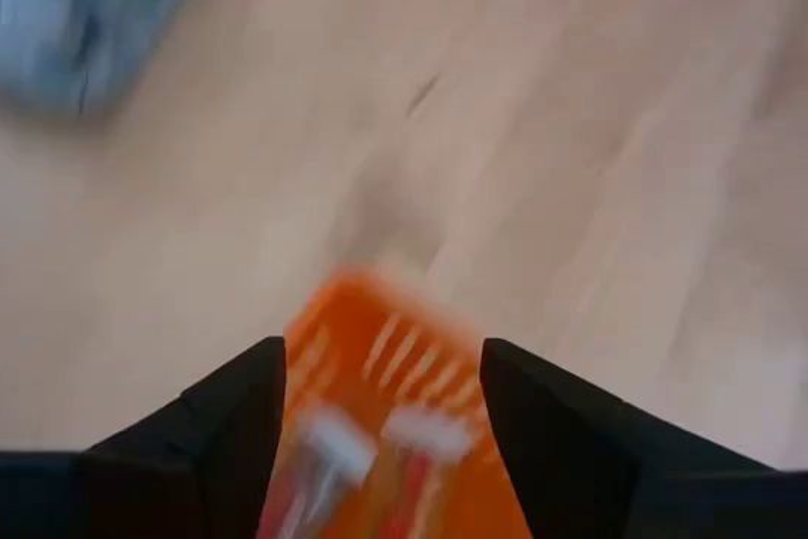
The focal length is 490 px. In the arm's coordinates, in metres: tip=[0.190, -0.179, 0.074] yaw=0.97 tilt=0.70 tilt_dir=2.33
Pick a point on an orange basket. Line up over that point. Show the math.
Orange basket: pixel (383, 404)
Spot straight below the gripper: (327, 394)
Offset right in the picture: about 0.022 m
Offset up in the picture: about -0.004 m
Picture right, in the arm's axes = (cos(yaw), sin(yaw)) = (cos(0.97), sin(0.97)) = (0.565, 0.825)
Picture up, in the arm's axes = (-sin(yaw), cos(yaw)) = (-0.825, 0.565)
Move = offset right * picture right + offset up * picture up = 0.022 * (0.565, 0.825) + (-0.004) * (-0.825, 0.565) = (0.016, 0.016) m
New position = tip + move = (0.190, -0.179) + (0.016, 0.016) = (0.206, -0.163) m
Distance to move = sqrt(0.016^2 + 0.016^2) = 0.023 m
Lined up already (within 0.02 m)? 0.023 >= 0.02, so no
